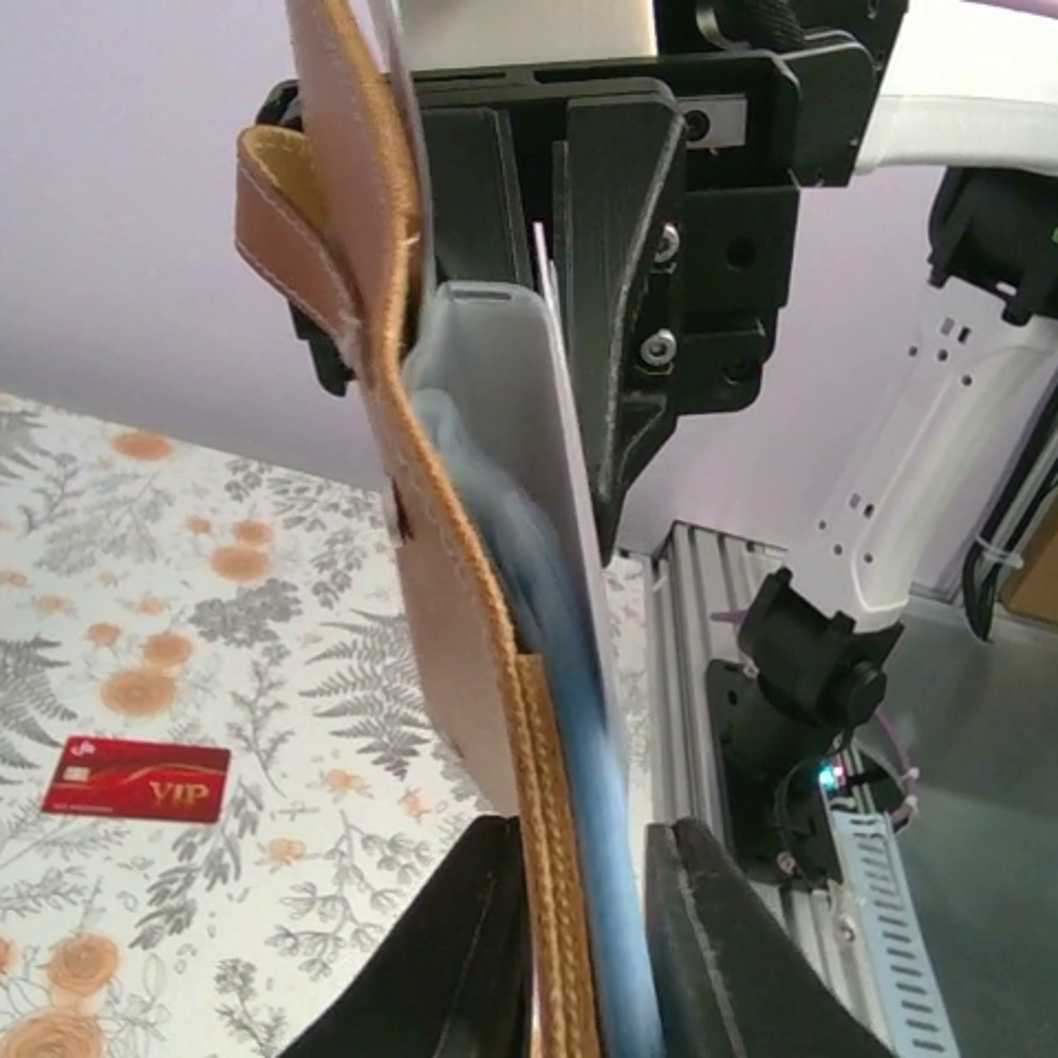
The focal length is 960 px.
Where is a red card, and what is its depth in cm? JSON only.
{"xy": [139, 781], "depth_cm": 50.5}
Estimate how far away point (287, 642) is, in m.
0.63
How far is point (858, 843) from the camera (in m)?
0.61
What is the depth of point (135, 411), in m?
0.87
